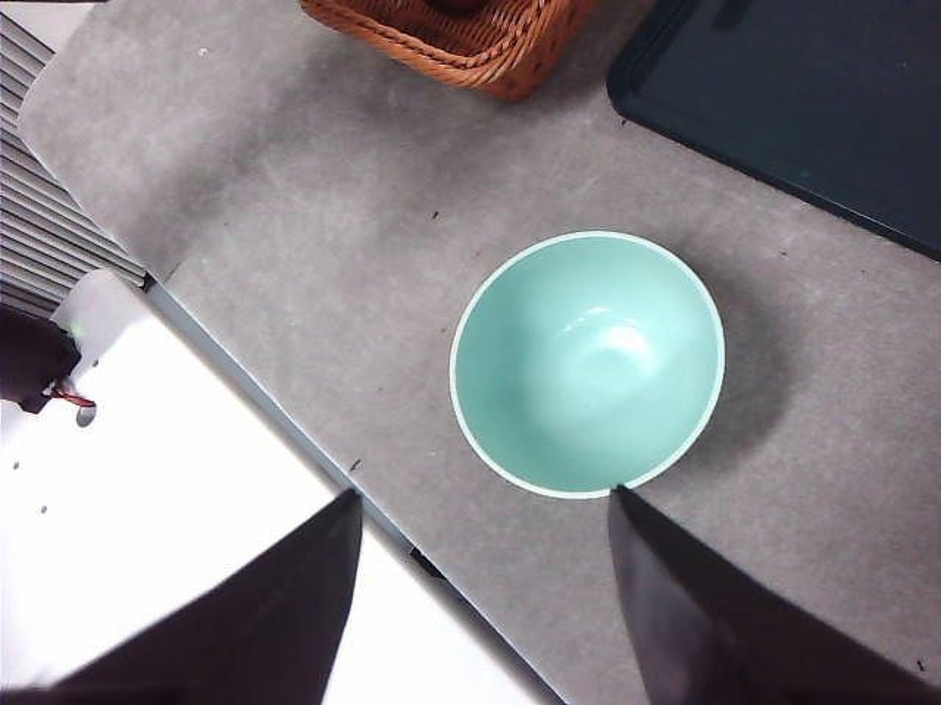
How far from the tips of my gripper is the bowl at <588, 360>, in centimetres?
22.1 cm
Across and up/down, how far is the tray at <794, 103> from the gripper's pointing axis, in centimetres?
15.7 cm to the right; 6.7 cm up
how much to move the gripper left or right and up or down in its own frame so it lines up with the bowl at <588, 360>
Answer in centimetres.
5.4 cm to the right; 5.4 cm down
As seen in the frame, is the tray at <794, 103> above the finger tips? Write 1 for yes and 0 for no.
1
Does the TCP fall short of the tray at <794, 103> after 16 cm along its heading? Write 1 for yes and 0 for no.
1
